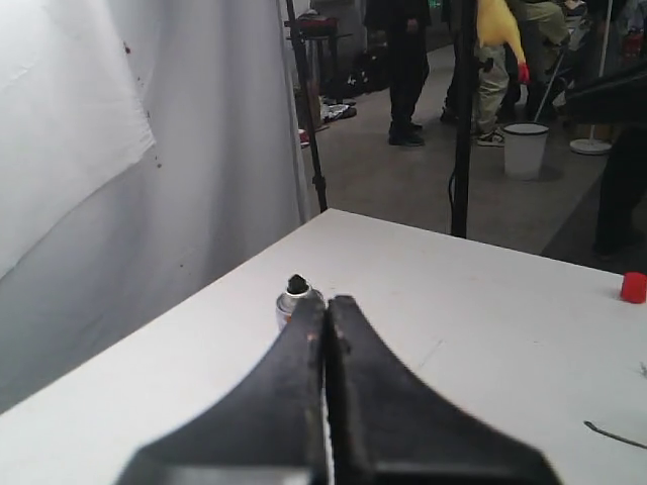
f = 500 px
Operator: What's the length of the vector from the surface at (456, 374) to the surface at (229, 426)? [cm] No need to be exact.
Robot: Somewhere around 63 cm.
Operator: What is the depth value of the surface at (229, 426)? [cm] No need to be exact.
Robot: Maybe 6 cm.
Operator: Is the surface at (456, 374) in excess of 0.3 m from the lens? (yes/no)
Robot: yes
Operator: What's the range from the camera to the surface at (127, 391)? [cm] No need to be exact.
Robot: Close to 66 cm.
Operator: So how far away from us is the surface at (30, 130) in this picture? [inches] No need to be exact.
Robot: Around 32 in.
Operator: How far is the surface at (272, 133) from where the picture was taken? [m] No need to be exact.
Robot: Depth: 1.31 m.
